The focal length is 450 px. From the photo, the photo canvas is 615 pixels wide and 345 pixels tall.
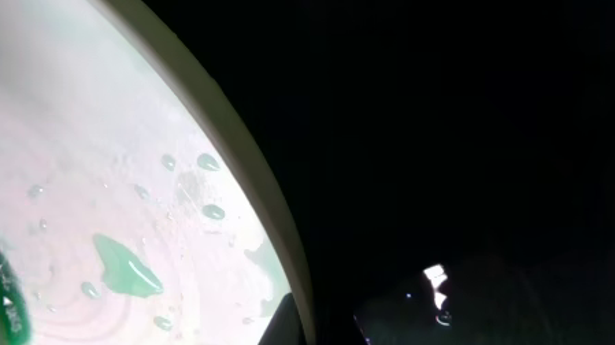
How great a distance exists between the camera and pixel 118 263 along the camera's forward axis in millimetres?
117

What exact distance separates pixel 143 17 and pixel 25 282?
101 millimetres

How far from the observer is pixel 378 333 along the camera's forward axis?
0.103m

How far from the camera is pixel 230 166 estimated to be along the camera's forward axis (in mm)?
89

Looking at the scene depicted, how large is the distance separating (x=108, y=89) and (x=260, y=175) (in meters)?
0.036

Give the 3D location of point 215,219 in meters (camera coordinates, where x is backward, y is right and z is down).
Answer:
(-0.098, -0.020, 0.010)

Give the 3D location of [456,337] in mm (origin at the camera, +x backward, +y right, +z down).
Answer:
(-98, 33, 36)

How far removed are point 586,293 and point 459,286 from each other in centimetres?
2.3

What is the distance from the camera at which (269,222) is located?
0.092 meters

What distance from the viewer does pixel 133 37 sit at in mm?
83

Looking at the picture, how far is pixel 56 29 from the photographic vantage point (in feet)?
0.285

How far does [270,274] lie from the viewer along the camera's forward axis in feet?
0.326

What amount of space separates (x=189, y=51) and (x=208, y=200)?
32 mm

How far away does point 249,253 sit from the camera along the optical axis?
9.9 cm

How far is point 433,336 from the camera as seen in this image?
100 mm

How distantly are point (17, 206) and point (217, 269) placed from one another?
0.060m

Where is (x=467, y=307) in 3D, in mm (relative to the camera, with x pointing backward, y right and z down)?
(-94, 34, 28)
